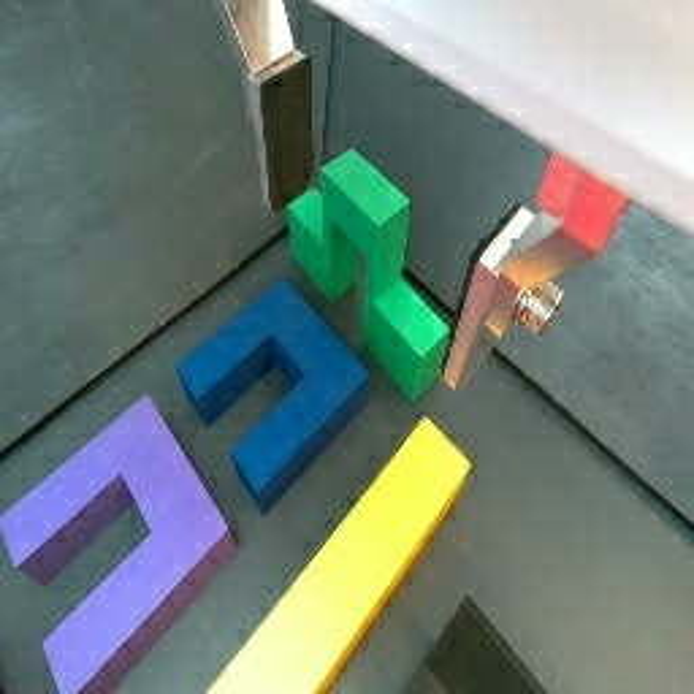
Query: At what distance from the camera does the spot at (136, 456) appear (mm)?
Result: 273 mm.
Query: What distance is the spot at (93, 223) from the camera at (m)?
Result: 0.323 m.
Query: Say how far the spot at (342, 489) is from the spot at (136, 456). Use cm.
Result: 13.7 cm.
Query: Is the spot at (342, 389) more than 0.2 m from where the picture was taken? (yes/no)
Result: Yes.
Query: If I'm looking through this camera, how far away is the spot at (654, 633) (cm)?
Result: 25.6 cm.
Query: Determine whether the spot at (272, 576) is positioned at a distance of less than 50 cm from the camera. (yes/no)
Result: Yes.
